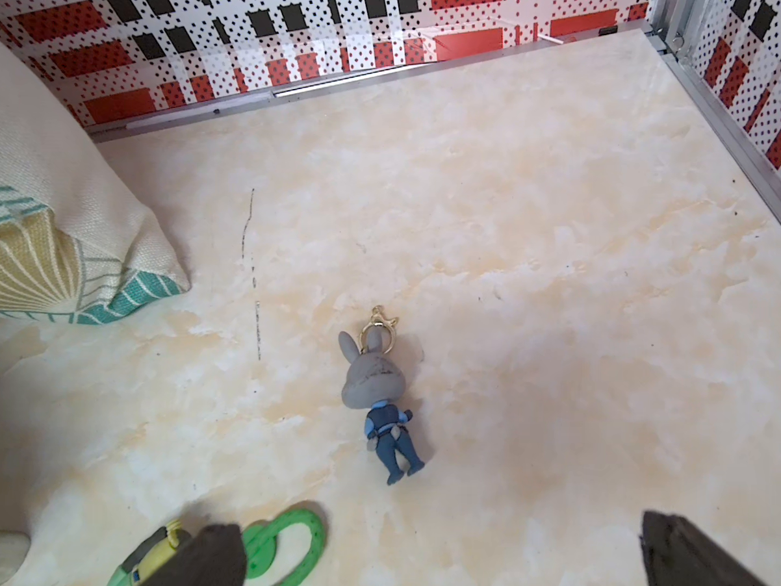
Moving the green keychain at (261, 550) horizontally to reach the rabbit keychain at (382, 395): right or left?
right
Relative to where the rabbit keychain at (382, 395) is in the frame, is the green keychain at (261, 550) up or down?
down
